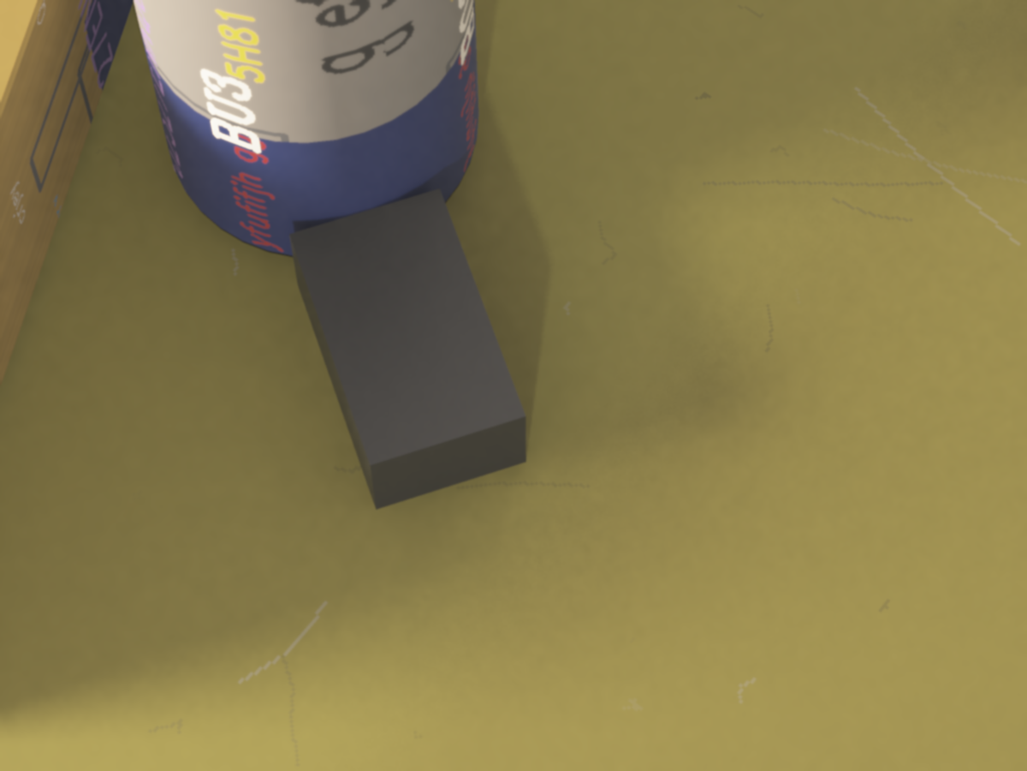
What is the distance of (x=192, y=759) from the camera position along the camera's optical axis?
1.828ft

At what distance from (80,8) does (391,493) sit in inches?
4.64

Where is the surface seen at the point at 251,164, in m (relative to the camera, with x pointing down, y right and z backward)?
(-0.043, -0.051, -0.566)

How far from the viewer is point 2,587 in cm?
57.3

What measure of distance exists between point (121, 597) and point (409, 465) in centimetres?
6.3

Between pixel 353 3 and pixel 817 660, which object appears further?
pixel 817 660

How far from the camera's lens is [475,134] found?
0.606m

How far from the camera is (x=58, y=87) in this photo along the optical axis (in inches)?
23.00

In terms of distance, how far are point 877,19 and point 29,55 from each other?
186mm

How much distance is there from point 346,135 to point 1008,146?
0.149m

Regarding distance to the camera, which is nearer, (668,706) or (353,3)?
(353,3)

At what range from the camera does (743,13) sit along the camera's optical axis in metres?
0.628

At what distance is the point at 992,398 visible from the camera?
588 millimetres

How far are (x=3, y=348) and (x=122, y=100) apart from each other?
0.067m

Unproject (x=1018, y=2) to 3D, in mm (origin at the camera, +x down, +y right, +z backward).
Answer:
(-83, 110, -628)

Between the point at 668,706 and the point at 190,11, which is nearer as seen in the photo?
the point at 190,11

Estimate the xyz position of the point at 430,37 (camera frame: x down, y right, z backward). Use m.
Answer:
(-0.065, -0.016, -0.543)

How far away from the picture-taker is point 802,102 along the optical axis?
0.618m

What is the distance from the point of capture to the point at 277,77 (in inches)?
20.99

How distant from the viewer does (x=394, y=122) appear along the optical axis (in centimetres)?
55.8

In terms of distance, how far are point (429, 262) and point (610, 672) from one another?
89mm
